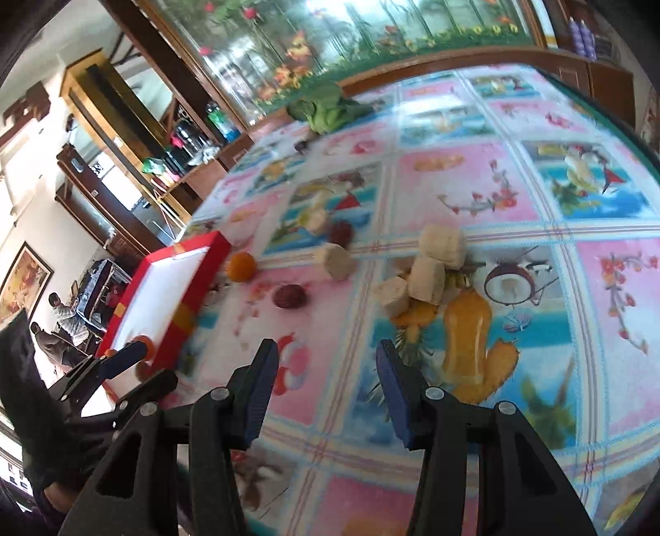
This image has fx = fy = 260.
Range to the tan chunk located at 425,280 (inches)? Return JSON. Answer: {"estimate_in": 5.1}
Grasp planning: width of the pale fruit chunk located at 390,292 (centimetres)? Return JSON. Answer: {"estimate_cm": 1.8}
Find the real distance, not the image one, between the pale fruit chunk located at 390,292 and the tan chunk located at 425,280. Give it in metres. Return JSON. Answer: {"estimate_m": 0.022}
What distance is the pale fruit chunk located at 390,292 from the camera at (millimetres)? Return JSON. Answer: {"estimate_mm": 143}
